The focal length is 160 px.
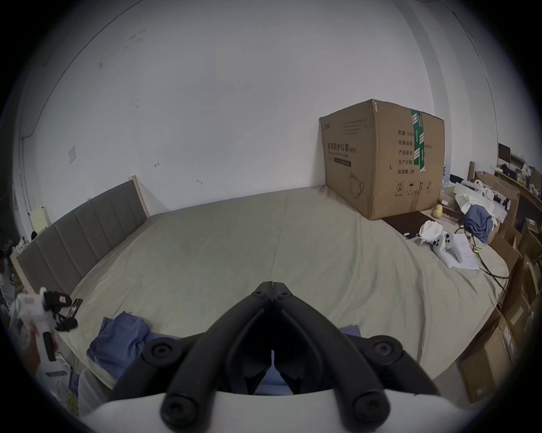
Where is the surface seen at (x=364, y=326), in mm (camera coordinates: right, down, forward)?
(191, 223, 242)

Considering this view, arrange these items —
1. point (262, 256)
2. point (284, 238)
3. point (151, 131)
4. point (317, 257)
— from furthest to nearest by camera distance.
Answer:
point (151, 131) → point (284, 238) → point (262, 256) → point (317, 257)

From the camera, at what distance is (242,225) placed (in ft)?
2.358

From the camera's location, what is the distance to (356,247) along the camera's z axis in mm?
469

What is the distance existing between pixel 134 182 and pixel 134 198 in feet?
0.460

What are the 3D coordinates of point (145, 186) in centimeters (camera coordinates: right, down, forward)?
(-105.1, -25.6, 106.6)

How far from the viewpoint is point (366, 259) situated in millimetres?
412

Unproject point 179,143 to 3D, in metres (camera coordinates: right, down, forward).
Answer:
(-0.655, -0.532, 0.964)

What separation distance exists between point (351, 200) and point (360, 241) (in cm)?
34.6

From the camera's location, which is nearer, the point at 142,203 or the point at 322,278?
the point at 322,278

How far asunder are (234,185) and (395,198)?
99.7cm

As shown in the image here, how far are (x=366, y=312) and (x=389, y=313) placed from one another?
5.6 cm

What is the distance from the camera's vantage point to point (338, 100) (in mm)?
883

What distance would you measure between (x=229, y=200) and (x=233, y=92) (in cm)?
75.9

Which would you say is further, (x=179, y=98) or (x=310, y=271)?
(x=179, y=98)

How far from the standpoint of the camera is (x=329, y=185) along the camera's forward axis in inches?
42.30

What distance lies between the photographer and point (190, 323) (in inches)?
11.73

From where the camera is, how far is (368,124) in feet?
1.550

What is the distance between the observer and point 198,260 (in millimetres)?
525

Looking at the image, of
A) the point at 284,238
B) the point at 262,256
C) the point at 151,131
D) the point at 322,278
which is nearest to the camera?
the point at 322,278

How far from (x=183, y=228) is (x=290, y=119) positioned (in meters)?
0.956

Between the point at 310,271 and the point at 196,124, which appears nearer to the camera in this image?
the point at 310,271

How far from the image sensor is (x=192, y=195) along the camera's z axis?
1138 mm
